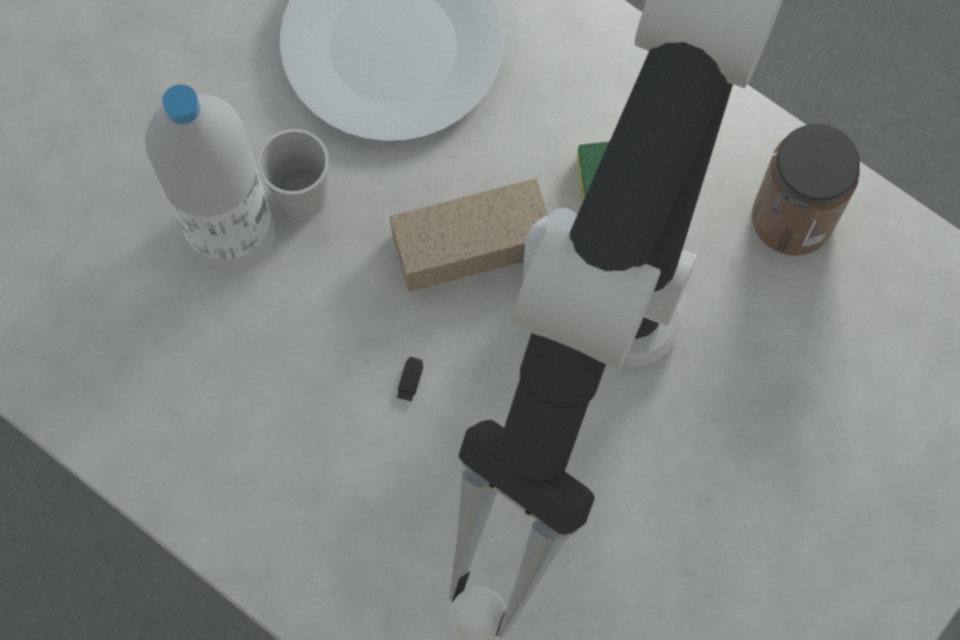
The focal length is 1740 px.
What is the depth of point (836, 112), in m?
2.568
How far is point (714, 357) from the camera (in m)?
1.718
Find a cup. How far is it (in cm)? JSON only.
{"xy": [296, 171], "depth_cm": 176.3}
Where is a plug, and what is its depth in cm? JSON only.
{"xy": [410, 378], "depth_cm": 170.5}
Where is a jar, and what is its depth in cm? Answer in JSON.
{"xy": [806, 189], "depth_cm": 161.4}
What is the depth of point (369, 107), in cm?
179.5
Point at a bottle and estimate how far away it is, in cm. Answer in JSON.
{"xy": [210, 179], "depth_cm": 152.6}
